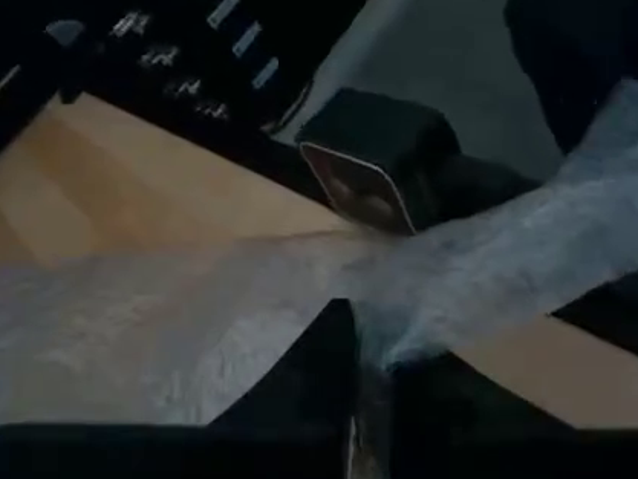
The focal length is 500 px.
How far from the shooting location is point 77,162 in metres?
0.365

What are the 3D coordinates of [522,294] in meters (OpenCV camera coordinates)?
(0.051, 0.014, 0.127)

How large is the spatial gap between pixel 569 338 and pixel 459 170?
2.26 inches

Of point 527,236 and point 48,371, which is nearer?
point 527,236

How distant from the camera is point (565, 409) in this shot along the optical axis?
0.134 metres

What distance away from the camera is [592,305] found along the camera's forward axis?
143mm

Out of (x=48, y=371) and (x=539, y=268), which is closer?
(x=539, y=268)

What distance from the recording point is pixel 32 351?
0.249m

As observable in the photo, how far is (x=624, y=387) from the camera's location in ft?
0.426

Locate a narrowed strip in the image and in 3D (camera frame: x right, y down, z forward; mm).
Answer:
[609,187], at (76, -14, 130)

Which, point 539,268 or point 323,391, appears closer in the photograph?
point 323,391

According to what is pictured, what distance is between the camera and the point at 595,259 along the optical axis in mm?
128

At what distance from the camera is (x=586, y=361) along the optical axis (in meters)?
0.137

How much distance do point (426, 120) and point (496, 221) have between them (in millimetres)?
34

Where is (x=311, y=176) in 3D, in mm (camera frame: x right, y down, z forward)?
(-4, -29, 230)

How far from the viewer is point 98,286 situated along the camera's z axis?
259 millimetres

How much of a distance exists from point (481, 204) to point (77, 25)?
472 millimetres

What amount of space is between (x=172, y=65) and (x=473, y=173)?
18.84 inches
